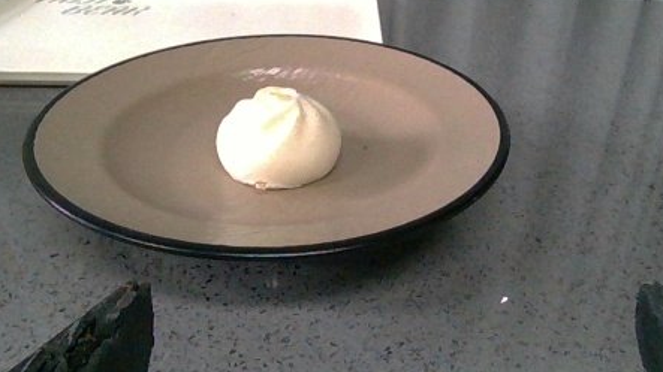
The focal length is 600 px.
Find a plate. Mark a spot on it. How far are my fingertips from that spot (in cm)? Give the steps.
Where the fingertips would meet: at (379, 300), depth: about 10.0 cm
Plate: at (120, 156), depth: about 28.7 cm
Forward = object depth - fingertip depth = 28.7 - 10.0 = 18.7 cm
Right of the fingertips: about -11.0 cm
Down from the fingertips: about -2.8 cm
Total distance = sqrt(forward^2 + right^2 + down^2) = sqrt(18.7^2 + (-11.0)^2 + (-2.8)^2) = 21.9 cm
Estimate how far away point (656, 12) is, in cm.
65.2
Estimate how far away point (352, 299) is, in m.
0.246
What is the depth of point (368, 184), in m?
0.285
